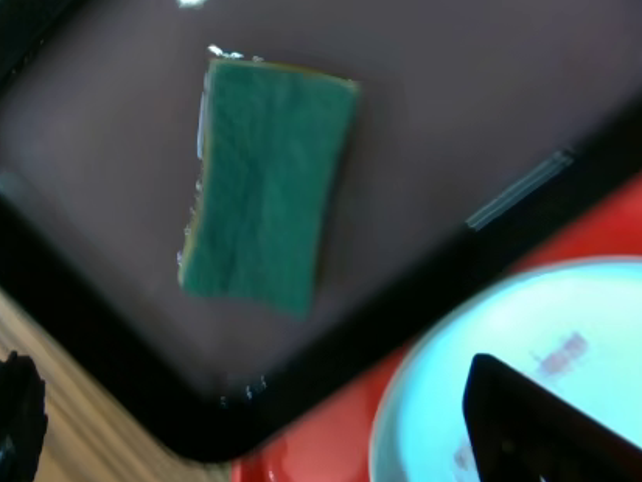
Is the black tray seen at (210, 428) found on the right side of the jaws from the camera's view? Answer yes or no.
No.
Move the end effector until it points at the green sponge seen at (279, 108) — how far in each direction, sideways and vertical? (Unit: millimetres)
9 mm right, 24 mm up.
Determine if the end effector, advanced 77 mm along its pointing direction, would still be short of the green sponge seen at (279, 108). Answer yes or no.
Yes.
